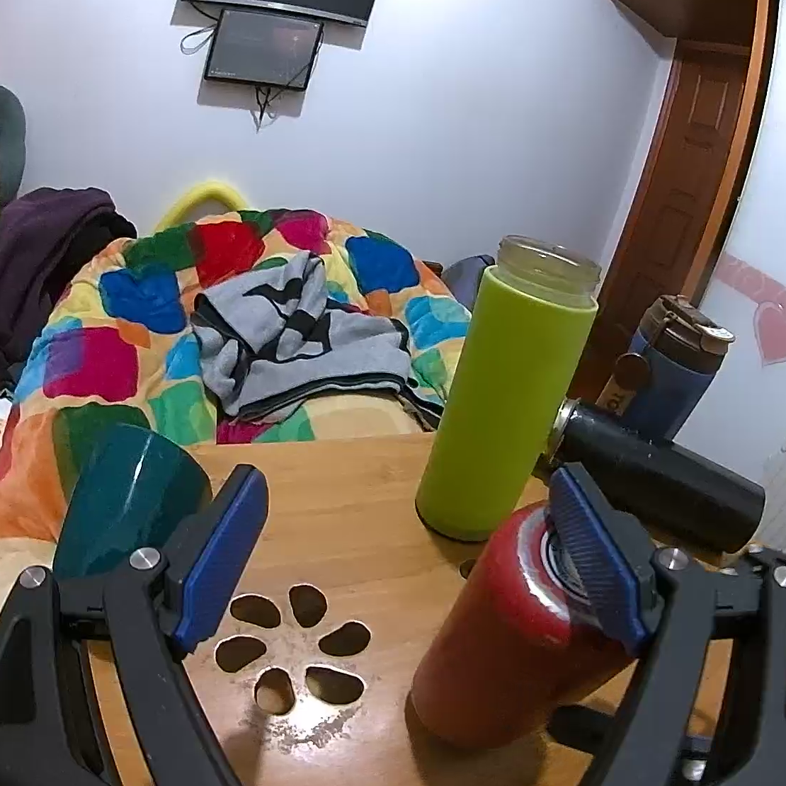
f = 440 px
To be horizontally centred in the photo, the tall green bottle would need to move left.
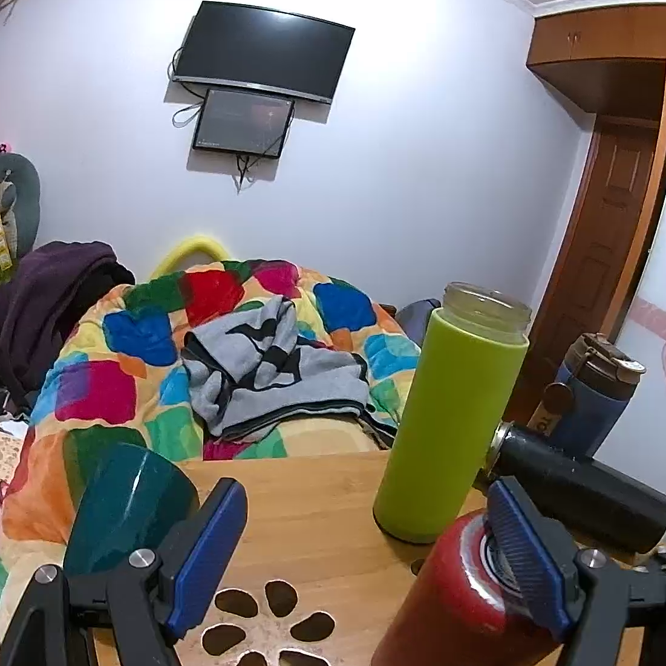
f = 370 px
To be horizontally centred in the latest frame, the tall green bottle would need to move left.
